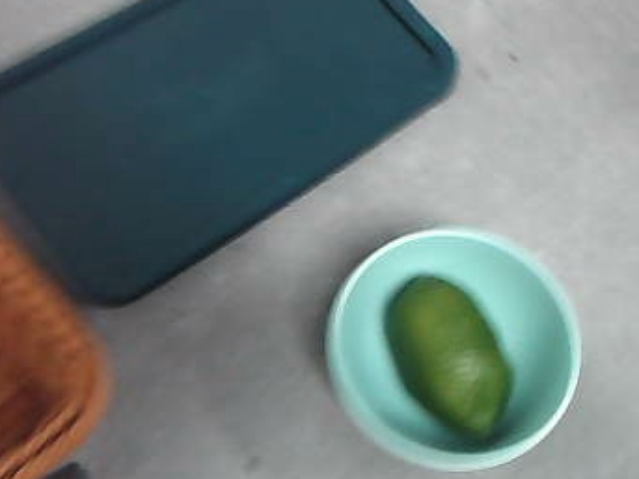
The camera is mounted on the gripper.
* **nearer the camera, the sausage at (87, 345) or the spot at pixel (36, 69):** Not in this picture
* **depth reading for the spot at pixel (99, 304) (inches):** 18.2
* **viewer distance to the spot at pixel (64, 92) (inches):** 20.3
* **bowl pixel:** (541, 319)
